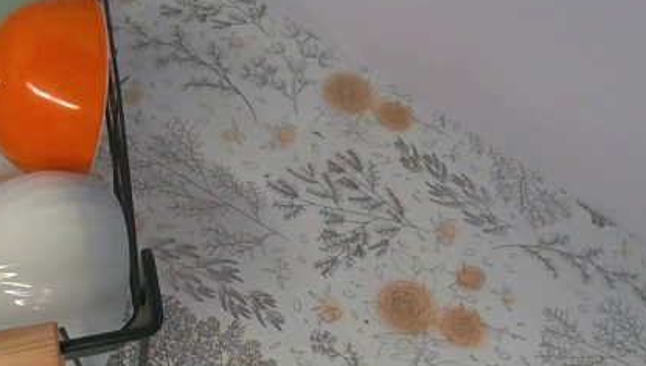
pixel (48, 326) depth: 0.21 m.
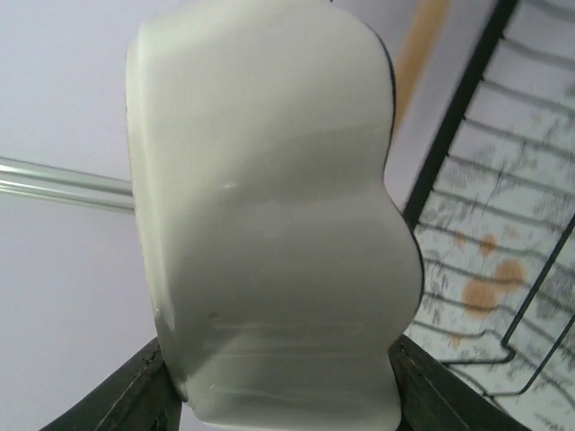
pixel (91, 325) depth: 0.40 m.
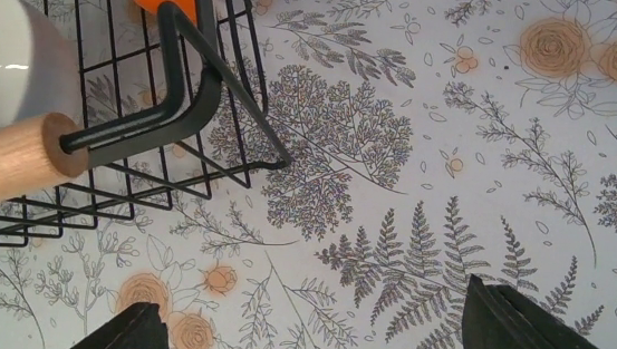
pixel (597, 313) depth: 0.26 m.
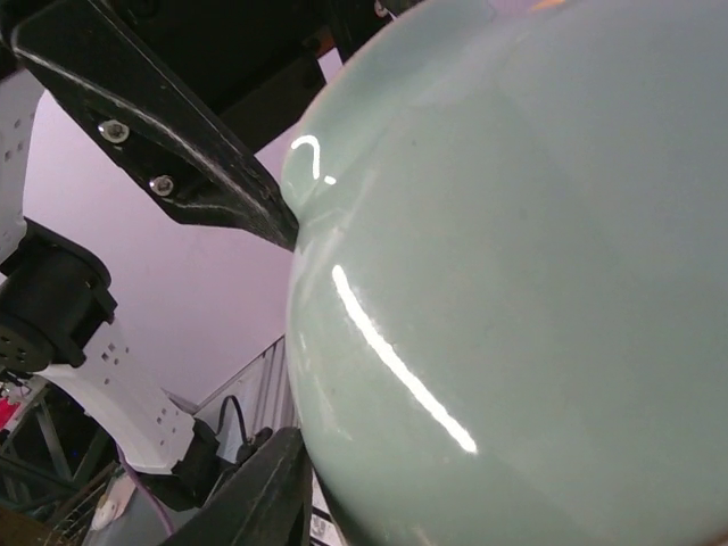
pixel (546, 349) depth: 0.06 m.
